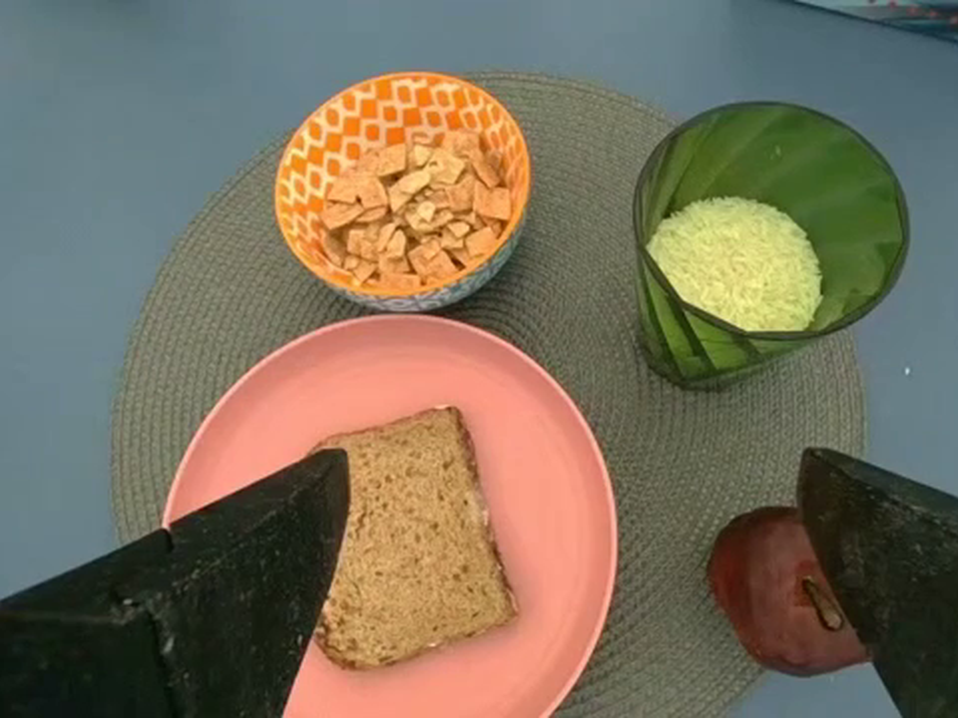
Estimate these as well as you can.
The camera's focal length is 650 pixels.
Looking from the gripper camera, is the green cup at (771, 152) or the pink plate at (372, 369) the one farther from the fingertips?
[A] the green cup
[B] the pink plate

[B]

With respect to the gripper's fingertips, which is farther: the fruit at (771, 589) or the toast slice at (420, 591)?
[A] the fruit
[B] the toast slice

[B]

